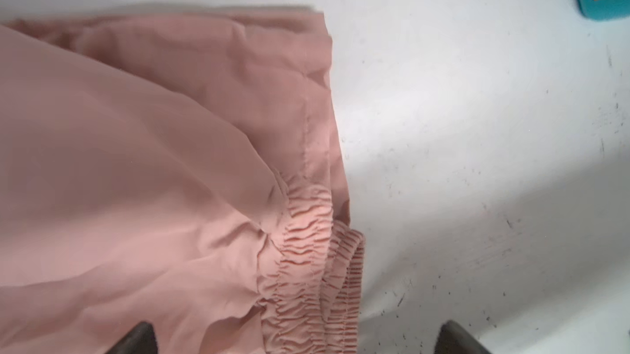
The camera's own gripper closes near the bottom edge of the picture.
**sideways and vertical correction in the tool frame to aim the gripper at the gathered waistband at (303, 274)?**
Move the gripper 0.3 inches to the right and 2.2 inches down.

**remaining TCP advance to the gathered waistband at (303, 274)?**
Something like 3.1 inches.

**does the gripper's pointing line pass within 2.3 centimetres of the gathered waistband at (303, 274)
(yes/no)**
No

